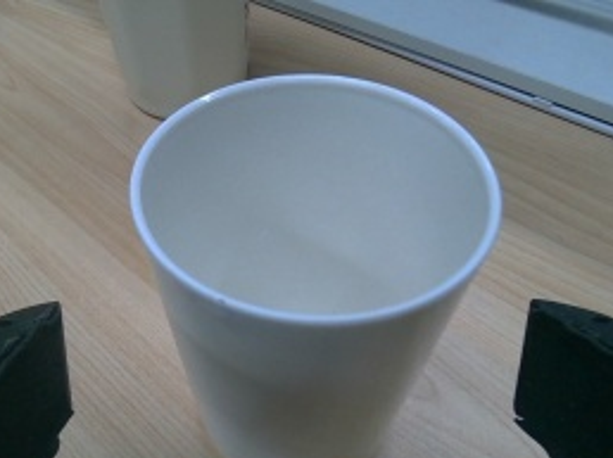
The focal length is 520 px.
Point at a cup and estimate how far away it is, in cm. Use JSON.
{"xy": [179, 39], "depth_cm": 24.9}
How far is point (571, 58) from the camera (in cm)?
28.7
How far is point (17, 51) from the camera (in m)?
0.351
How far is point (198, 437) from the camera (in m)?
0.178
